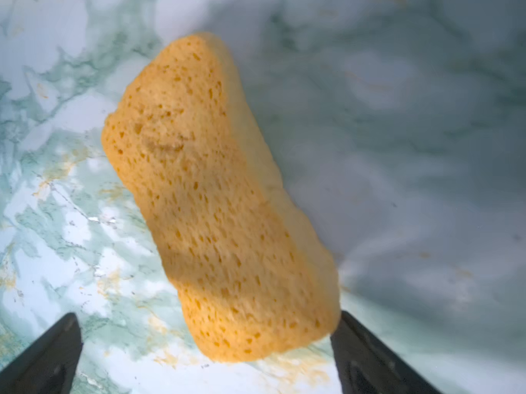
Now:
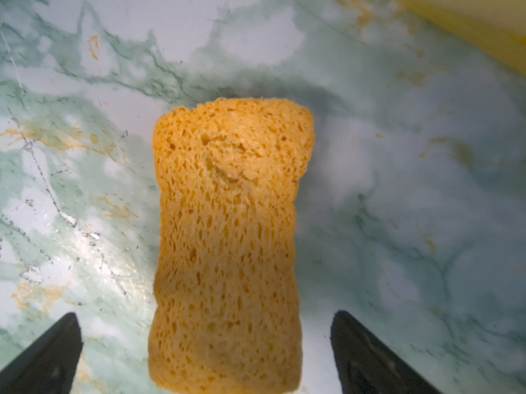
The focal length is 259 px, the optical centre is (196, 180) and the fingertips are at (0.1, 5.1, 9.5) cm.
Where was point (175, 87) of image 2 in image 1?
[91, 70]
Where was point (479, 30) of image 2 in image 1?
out of view
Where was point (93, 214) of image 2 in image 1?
[103, 205]
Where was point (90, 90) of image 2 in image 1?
[56, 121]
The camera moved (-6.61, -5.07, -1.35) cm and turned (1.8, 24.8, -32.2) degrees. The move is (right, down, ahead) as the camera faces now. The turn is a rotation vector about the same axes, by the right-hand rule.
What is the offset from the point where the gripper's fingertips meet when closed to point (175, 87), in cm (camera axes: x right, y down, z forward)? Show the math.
In image 1: (91, 70)
Lens distortion: small
Corrected for the turn = (91, 70) rotated by (-1.8, -24.8, 32.2) degrees = (38, -30)
Parallax in x = 38 - 175 = -137 px
Pixels from centre = 38 - 196 = -158 px
Depth = (focal length * move right - pixels from centre * move ahead) / parallax = (259 * (-6.61) - (-158) * (-1.35)) / (-137) = (-1711.99 - 213.3) / (-137) = -1925.29 / (-137) = 14.1 cm
Right of the camera ~ -1.1 cm
Down from the camera ~ -4.7 cm
Offset = (right, down, depth) - fingertips = (-1.1, -4.7, 14.1) - (0.1, 5.1, 9.5) = (-1.2, -9.8, 4.6) cm
Between the fingers? no
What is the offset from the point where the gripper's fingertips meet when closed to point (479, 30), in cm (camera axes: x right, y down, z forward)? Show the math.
In image 1: out of view, so can't triangulate
Estimated depth ~ 10.9 cm
Right of the camera ~ 12.0 cm
Down from the camera ~ -5.9 cm
Offset = (right, down, depth) - fingertips = (12.0, -5.9, 10.9) - (0.1, 5.1, 9.5) = (11.9, -11.0, 1.4) cm
Between the fingers? no
